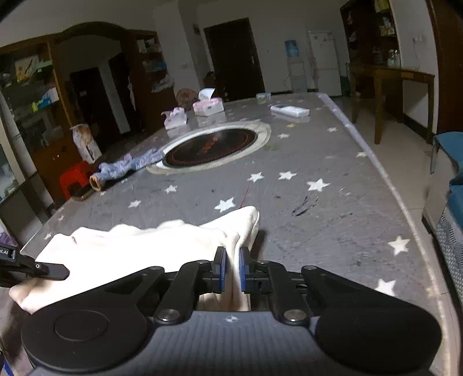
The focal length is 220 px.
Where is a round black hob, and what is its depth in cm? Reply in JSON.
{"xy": [203, 149], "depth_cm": 49.9}
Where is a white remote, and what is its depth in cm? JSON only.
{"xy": [291, 111], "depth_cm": 55.6}
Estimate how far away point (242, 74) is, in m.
4.155
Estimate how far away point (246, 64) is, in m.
4.009
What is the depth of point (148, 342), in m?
0.043
